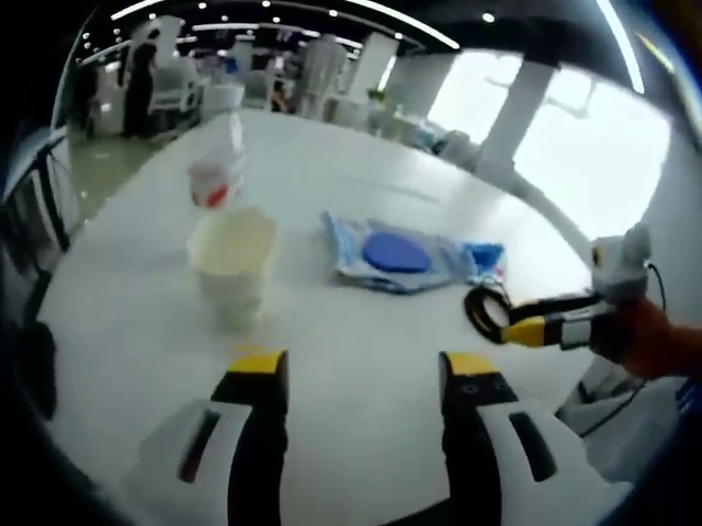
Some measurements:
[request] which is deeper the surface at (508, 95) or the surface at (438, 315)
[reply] surface at (508, 95)
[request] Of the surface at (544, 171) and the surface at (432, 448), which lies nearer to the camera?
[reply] surface at (432, 448)
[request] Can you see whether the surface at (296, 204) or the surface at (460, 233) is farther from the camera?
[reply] surface at (460, 233)
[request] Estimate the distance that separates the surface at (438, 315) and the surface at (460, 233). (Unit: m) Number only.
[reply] 0.278
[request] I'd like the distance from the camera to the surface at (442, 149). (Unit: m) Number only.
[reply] 2.201
